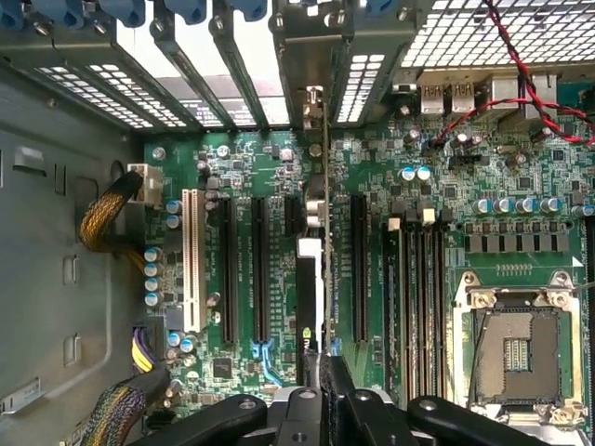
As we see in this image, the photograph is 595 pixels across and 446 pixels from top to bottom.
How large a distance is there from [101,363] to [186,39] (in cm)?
17.1

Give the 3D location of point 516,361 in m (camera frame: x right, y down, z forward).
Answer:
(0.135, 0.083, 0.222)

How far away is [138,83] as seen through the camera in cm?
15.6

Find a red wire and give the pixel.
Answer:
(525, 72)

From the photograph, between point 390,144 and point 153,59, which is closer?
point 153,59

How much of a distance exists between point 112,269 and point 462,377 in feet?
0.718

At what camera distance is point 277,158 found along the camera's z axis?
0.759 ft

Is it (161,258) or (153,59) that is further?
(161,258)

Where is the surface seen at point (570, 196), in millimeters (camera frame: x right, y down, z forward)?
(169, -19, 223)

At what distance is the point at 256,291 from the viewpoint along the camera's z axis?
0.229 m

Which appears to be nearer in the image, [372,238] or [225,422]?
[225,422]

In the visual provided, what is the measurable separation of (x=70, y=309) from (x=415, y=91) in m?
0.213

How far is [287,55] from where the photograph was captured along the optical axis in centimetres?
13.4

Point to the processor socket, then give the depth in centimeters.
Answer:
(515, 353), 22.2 centimeters

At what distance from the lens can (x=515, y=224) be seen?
0.737 ft

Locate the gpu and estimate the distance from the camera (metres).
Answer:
(312, 269), 0.167 metres

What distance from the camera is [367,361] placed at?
226mm

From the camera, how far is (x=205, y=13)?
11.9 centimetres

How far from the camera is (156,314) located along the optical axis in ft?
0.756

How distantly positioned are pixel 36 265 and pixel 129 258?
74 millimetres
